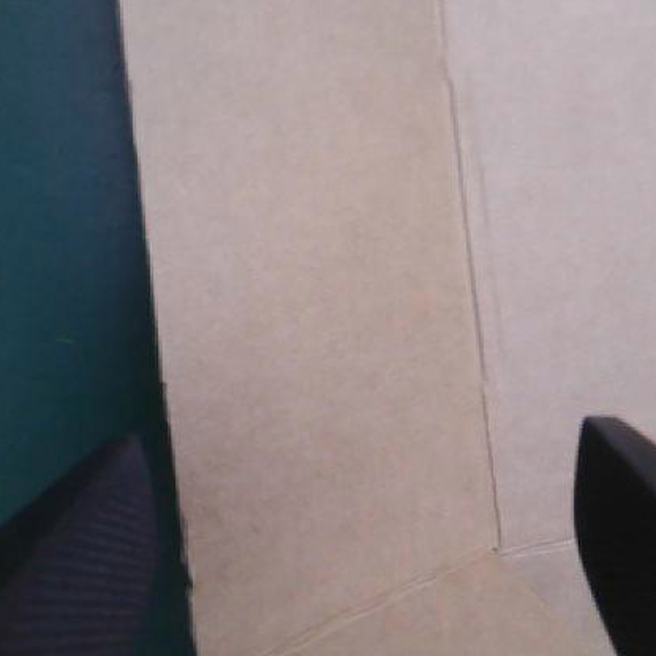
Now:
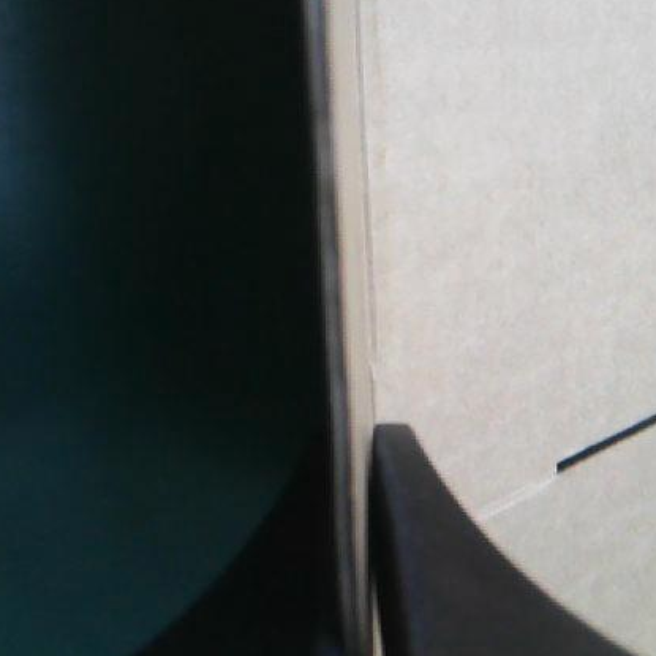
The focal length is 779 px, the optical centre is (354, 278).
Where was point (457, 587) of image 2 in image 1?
on the gripper
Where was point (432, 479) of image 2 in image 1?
on the gripper
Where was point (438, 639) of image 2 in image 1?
on the gripper
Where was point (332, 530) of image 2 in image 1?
on the gripper
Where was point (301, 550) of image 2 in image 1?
on the gripper
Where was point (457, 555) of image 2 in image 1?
on the gripper
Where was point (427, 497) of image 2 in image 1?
on the gripper
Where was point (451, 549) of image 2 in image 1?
on the gripper
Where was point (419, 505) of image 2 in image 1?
on the gripper
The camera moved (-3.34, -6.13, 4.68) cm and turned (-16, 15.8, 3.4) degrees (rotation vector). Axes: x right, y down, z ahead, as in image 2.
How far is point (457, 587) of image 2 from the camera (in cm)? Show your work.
In image 1: it moves with the camera, so can't triangulate
Estimated depth ≈ 7.4 cm
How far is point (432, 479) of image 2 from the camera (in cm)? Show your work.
In image 1: it moves with the camera, so can't triangulate
Estimated depth ≈ 9.8 cm
